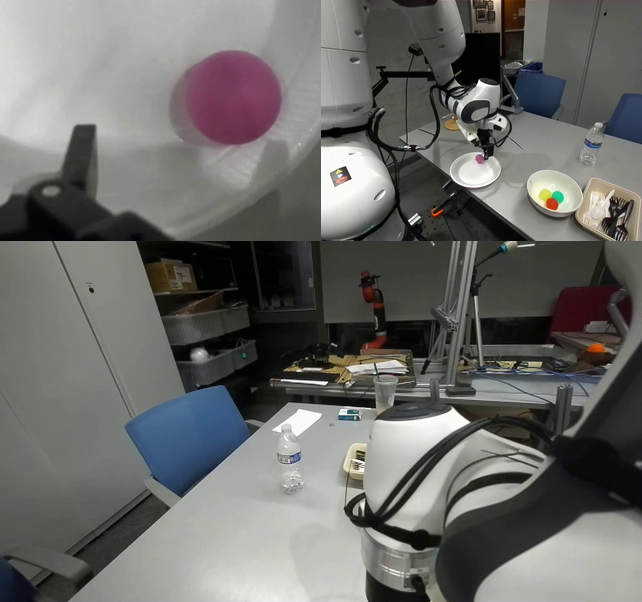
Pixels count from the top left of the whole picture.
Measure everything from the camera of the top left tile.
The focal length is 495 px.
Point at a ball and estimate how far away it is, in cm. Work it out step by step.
Position in the image: (233, 98)
Opposite edges: (191, 122), (275, 73)
Span in pixels = sqrt((275 - 191)^2 + (122 - 73)^2) = 97 px
Physical span ≈ 4.2 cm
Depth = focal length * physical span / span in pixels = 495 * 4.2 / 97 = 21.4 cm
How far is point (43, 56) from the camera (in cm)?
21.7
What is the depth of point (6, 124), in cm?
22.0
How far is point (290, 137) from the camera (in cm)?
22.3
